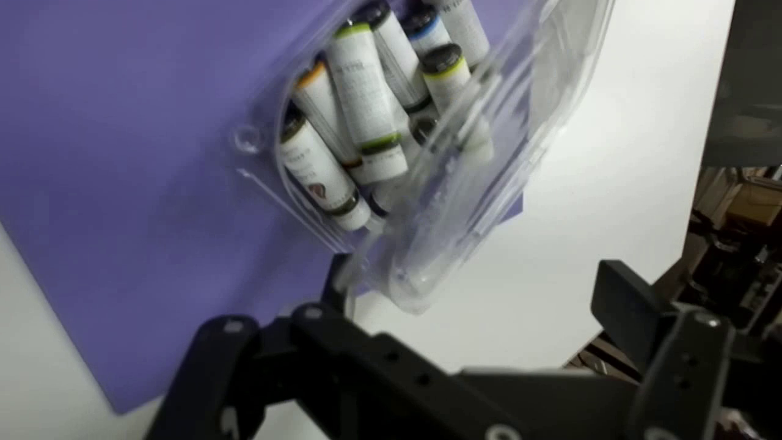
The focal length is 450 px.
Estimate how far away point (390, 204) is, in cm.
26.1
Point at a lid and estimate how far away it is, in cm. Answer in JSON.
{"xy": [441, 58], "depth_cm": 24.0}
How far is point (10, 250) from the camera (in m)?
0.191
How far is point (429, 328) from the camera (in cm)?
38.4
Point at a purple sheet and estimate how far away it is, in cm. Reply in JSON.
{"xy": [159, 246], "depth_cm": 22.6}
